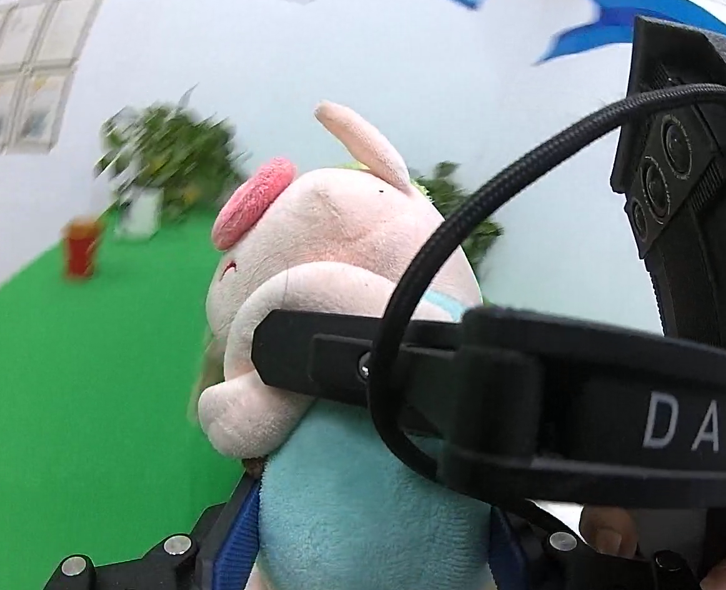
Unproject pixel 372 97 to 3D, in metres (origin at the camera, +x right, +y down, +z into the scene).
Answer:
(0.032, -0.807, 1.409)

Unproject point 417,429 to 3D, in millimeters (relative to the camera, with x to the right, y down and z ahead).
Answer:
(11, 27, 75)

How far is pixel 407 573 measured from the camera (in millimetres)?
81

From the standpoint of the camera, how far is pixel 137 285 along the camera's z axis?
24.10 inches

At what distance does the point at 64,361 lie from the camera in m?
0.38

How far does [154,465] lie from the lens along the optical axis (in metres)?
0.30

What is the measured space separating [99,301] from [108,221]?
48.8cm

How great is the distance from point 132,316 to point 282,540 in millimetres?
550

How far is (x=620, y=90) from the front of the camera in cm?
96.4

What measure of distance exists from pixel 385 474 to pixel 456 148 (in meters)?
1.68

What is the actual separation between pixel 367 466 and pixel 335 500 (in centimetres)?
1.3

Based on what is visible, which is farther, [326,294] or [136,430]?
[136,430]

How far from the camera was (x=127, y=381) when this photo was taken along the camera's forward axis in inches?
15.50

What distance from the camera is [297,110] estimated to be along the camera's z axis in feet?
4.47

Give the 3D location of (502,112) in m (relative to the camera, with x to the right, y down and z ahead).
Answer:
(0.602, -0.839, 1.499)

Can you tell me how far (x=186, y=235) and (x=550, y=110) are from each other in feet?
4.38

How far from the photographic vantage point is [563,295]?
101.2 centimetres

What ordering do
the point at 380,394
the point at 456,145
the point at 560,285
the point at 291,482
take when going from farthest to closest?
the point at 456,145
the point at 560,285
the point at 291,482
the point at 380,394

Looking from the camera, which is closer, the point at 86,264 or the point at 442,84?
the point at 86,264

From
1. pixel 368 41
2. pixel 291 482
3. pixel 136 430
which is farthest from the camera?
pixel 368 41

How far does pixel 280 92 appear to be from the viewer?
1.32 m

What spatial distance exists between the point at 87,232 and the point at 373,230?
669mm

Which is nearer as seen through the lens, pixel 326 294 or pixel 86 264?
pixel 326 294
